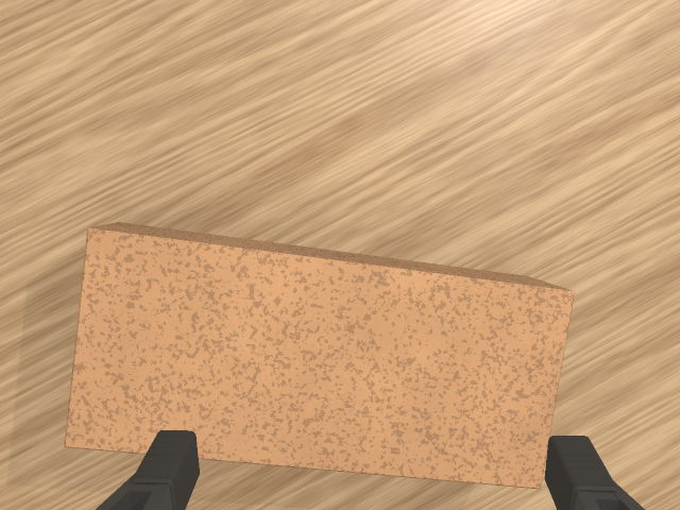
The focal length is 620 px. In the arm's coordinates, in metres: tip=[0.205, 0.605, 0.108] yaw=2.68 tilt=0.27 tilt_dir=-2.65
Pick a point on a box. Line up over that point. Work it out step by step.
Box: at (315, 357)
Spot straight below the gripper: (328, 346)
Offset right in the image ≈ -0.006 m
Offset up in the image ≈ -0.004 m
Image right, in the arm's axes = (cos(yaw), sin(yaw)) = (cos(2.68), sin(2.68)) = (-0.895, 0.445)
Image up, in the arm's axes = (-sin(yaw), cos(yaw)) = (-0.445, -0.895)
Move = offset right * image right + offset up * image up = -0.006 * (-0.895, 0.445) + (-0.004) * (-0.445, -0.895) = (0.007, 0.001) m
New position = tip + move = (0.205, 0.605) + (0.007, 0.001) = (0.212, 0.606) m
Length of the move = sqrt(0.007^2 + 0.001^2) = 0.007 m
Lined up to begin with (within 0.02 m)? 0.007 < 0.02, so yes
